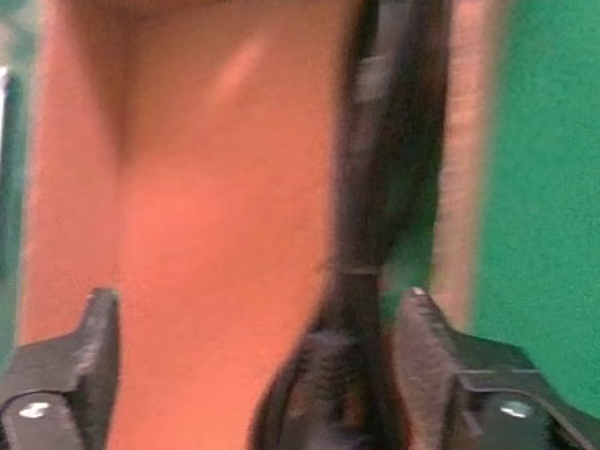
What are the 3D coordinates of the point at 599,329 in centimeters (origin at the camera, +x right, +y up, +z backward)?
(9.1, -3.3, -22.5)

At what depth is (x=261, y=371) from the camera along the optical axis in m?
0.283

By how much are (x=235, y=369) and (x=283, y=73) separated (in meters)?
0.121

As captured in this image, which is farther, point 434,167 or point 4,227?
point 4,227

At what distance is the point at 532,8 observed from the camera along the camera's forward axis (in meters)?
0.243

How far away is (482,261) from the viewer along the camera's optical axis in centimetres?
24.4

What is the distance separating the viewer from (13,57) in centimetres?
37.9

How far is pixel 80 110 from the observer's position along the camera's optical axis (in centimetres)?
29.3

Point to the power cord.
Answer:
[354,322]

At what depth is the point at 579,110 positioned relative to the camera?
23.3 centimetres

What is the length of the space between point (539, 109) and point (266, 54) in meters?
0.108

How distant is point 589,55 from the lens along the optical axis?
233mm

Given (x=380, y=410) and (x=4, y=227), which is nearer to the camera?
(x=380, y=410)

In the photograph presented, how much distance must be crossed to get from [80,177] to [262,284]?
0.091m

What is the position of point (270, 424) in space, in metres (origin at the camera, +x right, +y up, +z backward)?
(-0.011, -0.075, -0.258)

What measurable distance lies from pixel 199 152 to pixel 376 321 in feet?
0.366

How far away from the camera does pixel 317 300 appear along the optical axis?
27.1 cm
